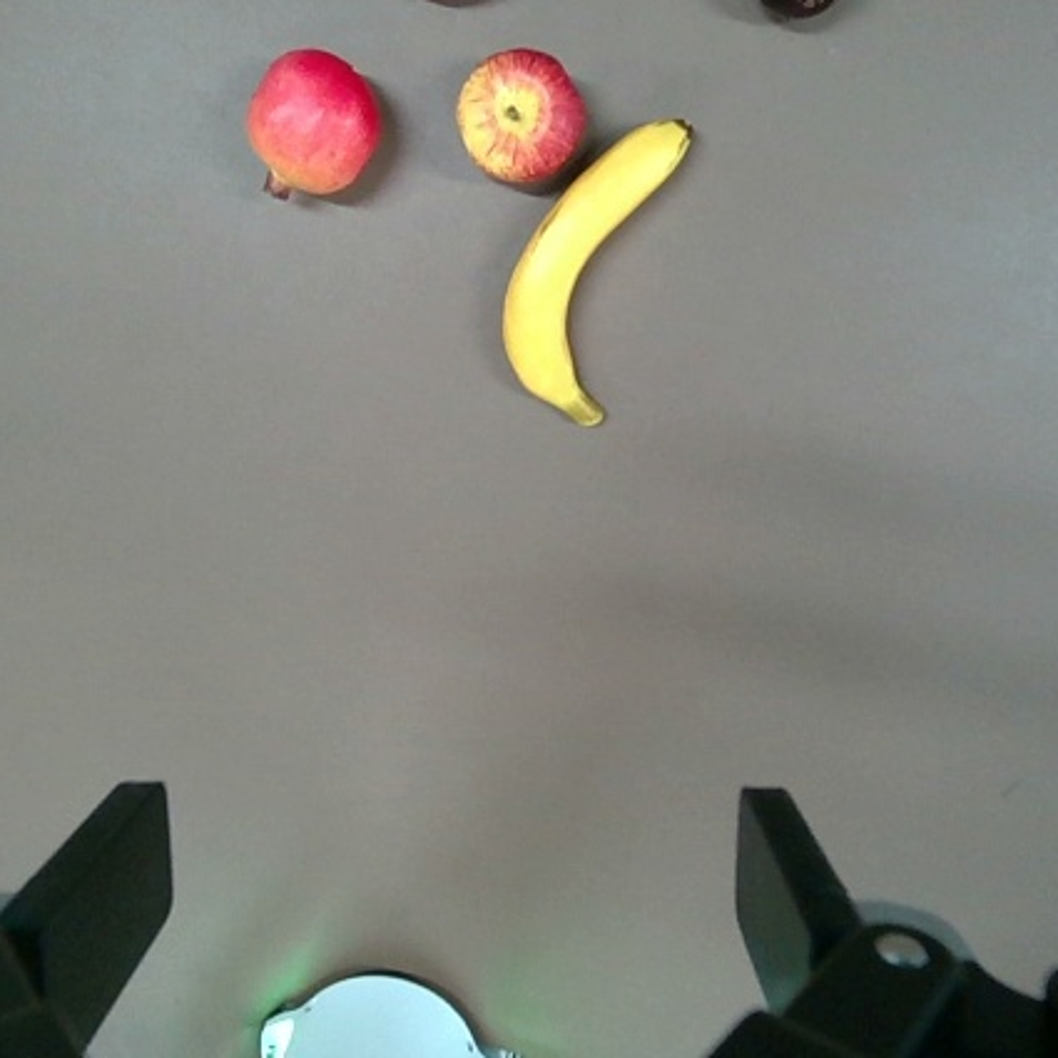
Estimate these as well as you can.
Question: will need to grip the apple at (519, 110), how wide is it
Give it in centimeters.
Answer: Around 7.3 cm, I'd say.

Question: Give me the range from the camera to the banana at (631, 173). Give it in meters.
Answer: 0.564 m from the camera.

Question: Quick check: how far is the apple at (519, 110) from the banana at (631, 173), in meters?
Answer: That's roughly 0.076 m.

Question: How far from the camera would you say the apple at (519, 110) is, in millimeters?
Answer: Roughly 537 mm.

